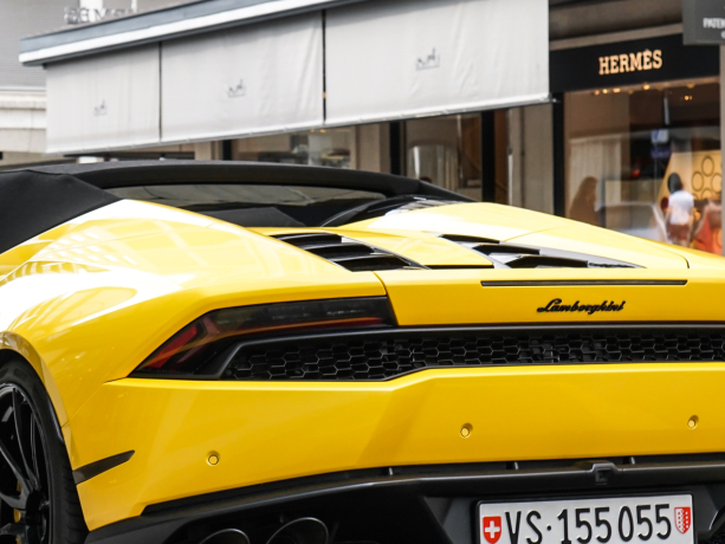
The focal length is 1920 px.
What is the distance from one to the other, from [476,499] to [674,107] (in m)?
18.8

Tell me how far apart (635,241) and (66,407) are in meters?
1.54

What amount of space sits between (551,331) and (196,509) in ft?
2.88

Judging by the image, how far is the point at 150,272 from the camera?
13.8 feet

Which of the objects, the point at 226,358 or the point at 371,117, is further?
the point at 371,117

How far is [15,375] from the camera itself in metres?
4.38

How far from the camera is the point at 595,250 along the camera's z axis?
4.70 meters

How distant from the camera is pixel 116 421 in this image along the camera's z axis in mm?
3994

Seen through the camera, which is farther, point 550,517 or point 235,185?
point 235,185

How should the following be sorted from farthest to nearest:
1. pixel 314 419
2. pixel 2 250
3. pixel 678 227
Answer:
1. pixel 678 227
2. pixel 2 250
3. pixel 314 419

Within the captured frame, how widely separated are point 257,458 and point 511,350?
0.63 m

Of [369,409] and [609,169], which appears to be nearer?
[369,409]

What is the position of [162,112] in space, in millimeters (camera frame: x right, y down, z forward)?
(-3103, -2474, 29785)

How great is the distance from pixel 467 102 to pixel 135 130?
940 cm

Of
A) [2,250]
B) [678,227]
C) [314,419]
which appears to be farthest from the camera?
[678,227]

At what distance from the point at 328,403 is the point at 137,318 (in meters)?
0.45

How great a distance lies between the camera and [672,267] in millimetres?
4510

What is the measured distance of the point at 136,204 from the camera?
189 inches

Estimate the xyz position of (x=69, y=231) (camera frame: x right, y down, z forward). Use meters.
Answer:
(-0.73, -0.10, 4.76)

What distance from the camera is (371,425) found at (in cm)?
398

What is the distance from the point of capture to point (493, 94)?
22.4m

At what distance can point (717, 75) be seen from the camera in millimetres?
21542

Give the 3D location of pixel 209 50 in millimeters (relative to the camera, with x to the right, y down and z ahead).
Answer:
(-2255, -3283, 28402)
